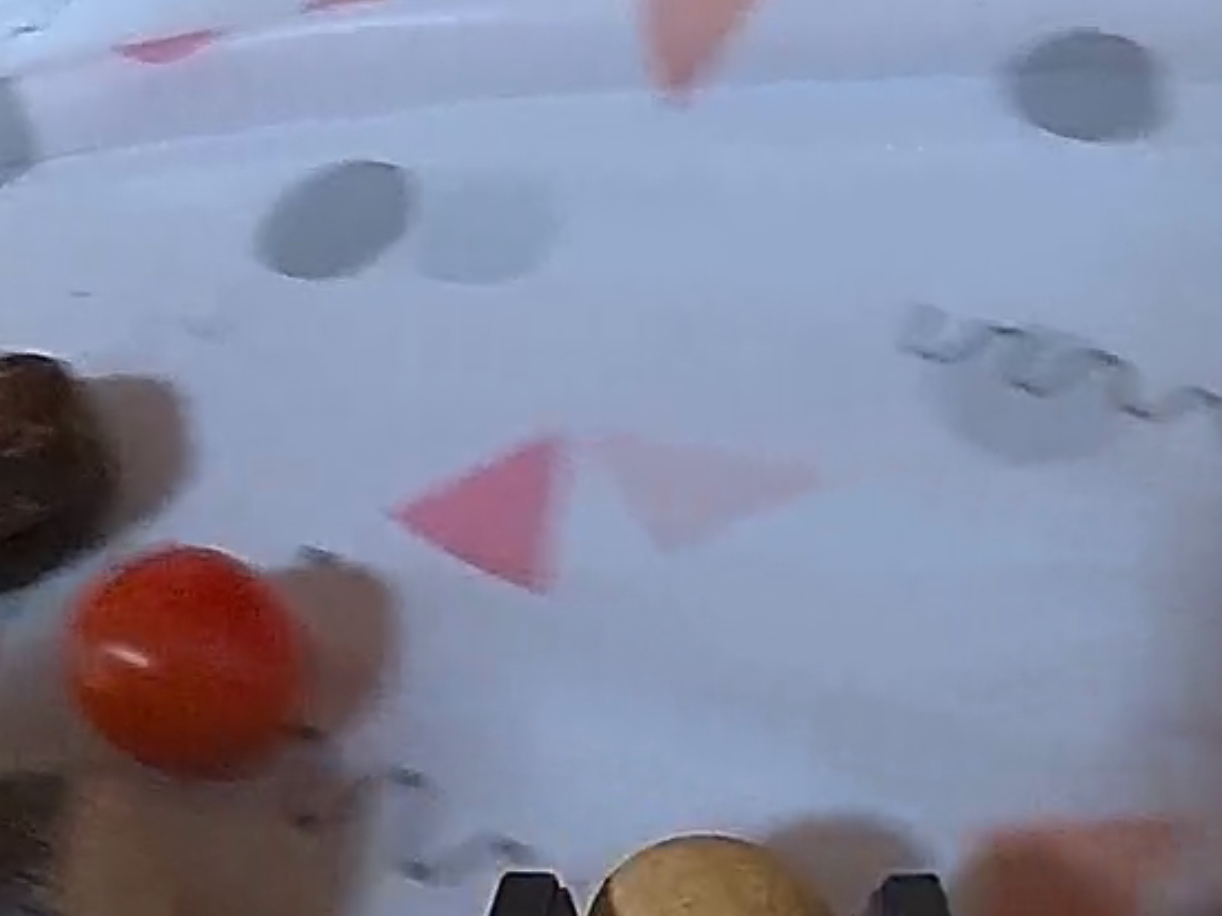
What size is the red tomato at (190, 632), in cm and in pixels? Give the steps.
Real span: about 2.8 cm
Edges: (190, 548), (190, 779)
Apparent span = 779 - 548 = 231 px
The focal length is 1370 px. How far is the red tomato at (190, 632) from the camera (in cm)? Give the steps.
Depth = focal length * real span / apparent span = 1370 * 2.8 / 231 = 16.6 cm
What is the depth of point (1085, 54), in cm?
23.4
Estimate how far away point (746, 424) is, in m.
0.196
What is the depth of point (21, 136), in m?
0.262
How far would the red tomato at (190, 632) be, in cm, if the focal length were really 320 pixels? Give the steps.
Depth = focal length * real span / apparent span = 320 * 2.8 / 231 = 3.9 cm
